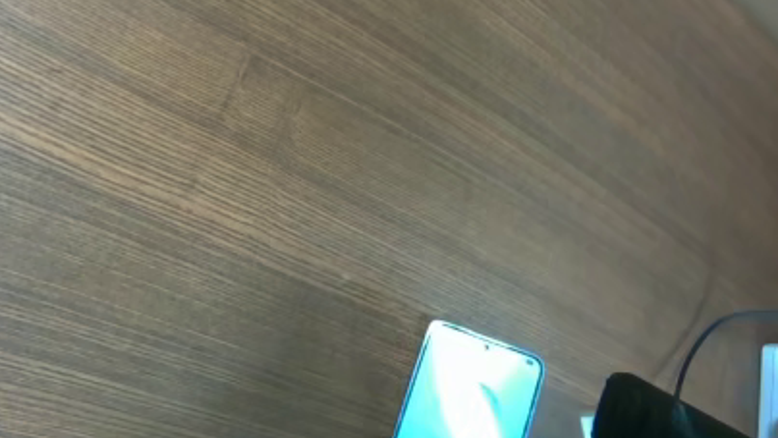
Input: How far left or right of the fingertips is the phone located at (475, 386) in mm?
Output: right by 108
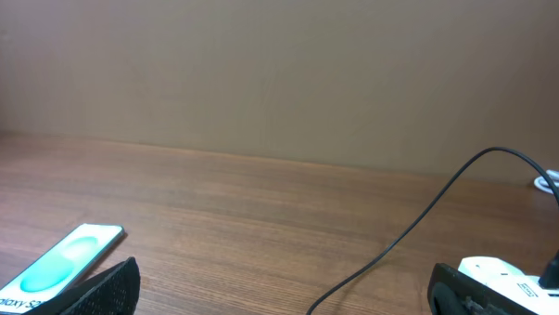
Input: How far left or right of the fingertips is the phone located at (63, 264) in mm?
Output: left by 260
